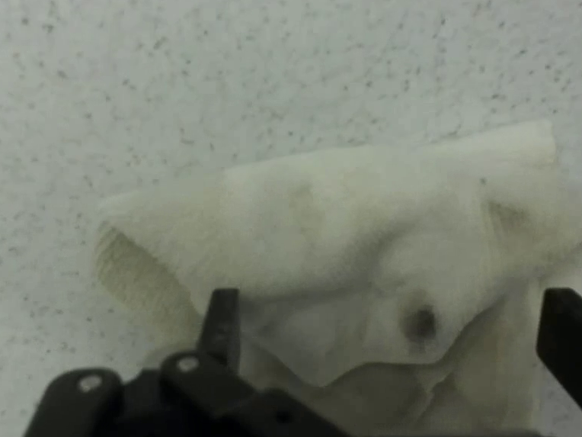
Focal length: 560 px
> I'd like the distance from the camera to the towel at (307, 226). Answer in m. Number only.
0.163
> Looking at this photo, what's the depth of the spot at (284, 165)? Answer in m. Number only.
0.168
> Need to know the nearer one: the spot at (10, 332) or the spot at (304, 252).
spot at (304, 252)
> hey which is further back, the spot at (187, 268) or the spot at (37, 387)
spot at (37, 387)
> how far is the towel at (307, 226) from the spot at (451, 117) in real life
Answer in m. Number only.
0.065
